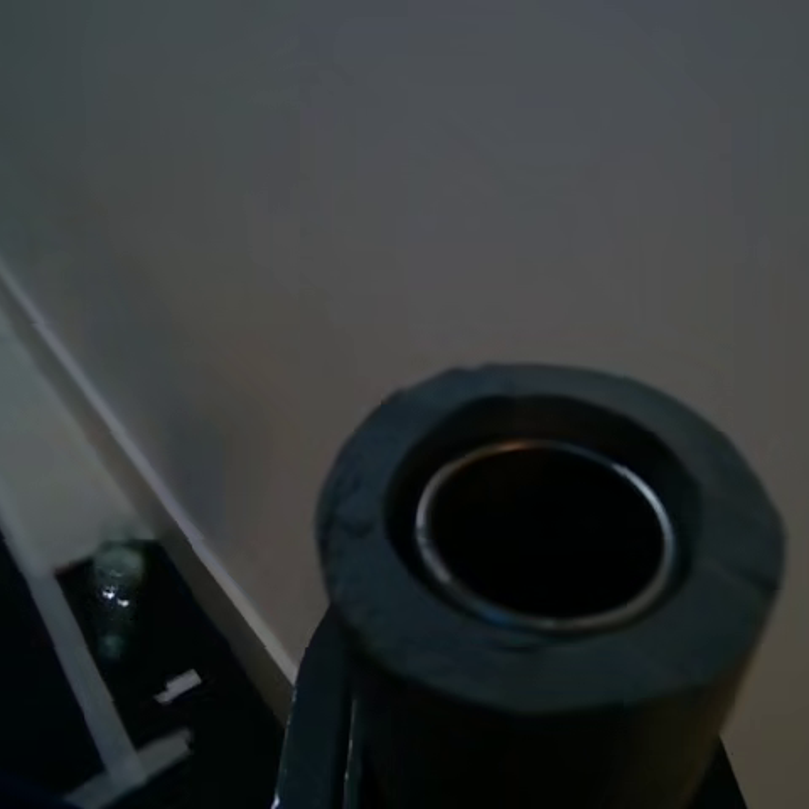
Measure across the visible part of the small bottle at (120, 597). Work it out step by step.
Actual size ≈ 5.4 cm
Opposite edges: (92, 594), (138, 599)
Apparent size = sqrt((138 - 92)^2 + (599 - 594)^2) = 46 px
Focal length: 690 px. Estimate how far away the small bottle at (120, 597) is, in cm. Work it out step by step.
Depth = focal length * actual size / apparent size = 690 * 5.4 / 46 = 81.0 cm
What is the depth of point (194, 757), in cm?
75.4
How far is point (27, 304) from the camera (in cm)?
112.3
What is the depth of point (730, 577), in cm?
6.6
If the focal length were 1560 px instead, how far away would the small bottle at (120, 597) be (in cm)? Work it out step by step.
Depth = focal length * actual size / apparent size = 1560 * 5.4 / 46 = 183.1 cm
